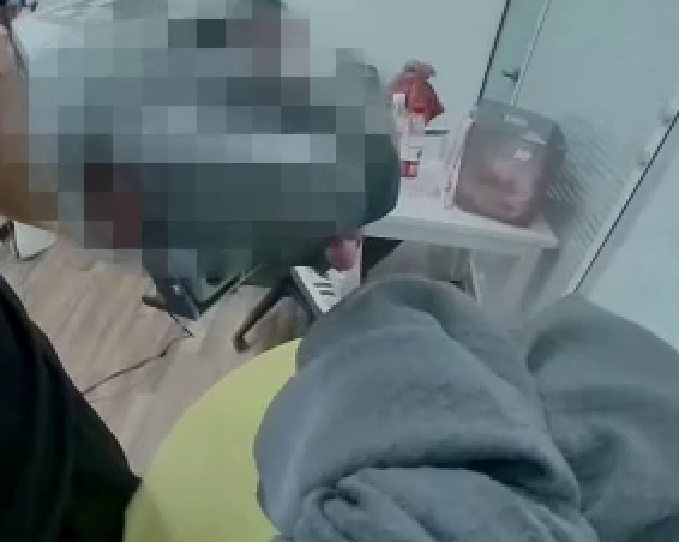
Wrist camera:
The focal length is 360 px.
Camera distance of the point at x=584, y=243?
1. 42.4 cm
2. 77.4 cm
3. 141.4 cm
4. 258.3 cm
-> 2
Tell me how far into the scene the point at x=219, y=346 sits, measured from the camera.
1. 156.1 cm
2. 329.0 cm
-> 1
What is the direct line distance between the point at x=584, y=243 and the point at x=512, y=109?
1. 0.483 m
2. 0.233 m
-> 1
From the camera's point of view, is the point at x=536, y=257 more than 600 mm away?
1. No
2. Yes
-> 2
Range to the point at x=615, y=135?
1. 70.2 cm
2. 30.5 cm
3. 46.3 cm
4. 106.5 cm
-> 1
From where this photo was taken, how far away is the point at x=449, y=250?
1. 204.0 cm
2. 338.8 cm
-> 1
